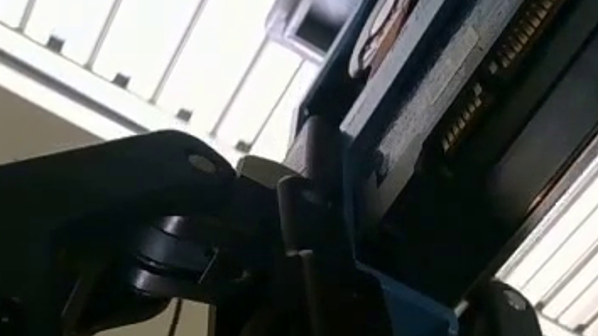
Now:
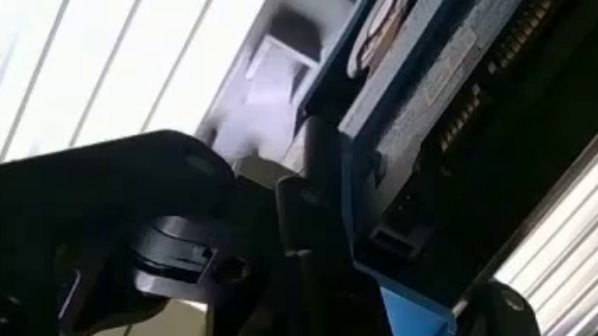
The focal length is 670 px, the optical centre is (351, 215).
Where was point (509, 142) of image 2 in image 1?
moved
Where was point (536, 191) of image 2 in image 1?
moved
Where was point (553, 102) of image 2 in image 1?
moved
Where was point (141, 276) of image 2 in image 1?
on the gripper
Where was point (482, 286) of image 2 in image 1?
on the gripper
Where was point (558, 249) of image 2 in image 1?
out of view
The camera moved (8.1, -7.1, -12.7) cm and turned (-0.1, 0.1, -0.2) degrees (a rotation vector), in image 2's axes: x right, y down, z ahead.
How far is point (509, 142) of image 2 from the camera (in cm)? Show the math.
In image 1: it moved, so can't triangulate
Depth ≈ 11.5 cm
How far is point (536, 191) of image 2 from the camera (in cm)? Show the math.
In image 1: it moved, so can't triangulate
Depth ≈ 11.7 cm
